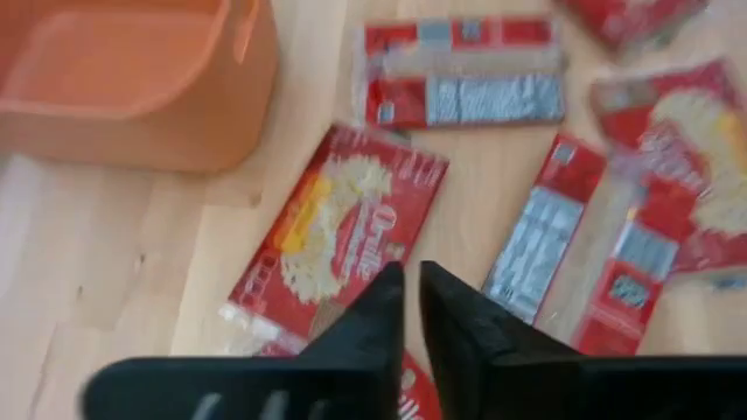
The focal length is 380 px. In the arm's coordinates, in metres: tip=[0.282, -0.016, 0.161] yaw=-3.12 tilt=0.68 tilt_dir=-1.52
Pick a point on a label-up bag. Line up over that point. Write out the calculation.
Label-up bag: pixel (333, 228)
Where the gripper would land: (397, 317)
Error right in the picture ≈ -0.045 m
Error up in the picture ≈ 0.060 m
Picture right, in the arm's axes = (cos(yaw), sin(yaw)) = (cos(-3.12), sin(-3.12)) = (-1.000, -0.022)
Picture up, in the arm's axes = (-sin(yaw), cos(yaw)) = (0.022, -1.000)
Move = error right × picture right + error up × picture up = -0.045 × (-1.000, -0.022) + 0.060 × (0.022, -1.000) = (0.046, -0.059) m
Goal = tip + move = (0.282, -0.016) + (0.046, -0.059) = (0.328, -0.075) m
Distance to move = √(0.046² + (-0.059)²) = 0.075 m
Lined up before the move (within 0.02 m)? 0.075 ≥ 0.02, so no
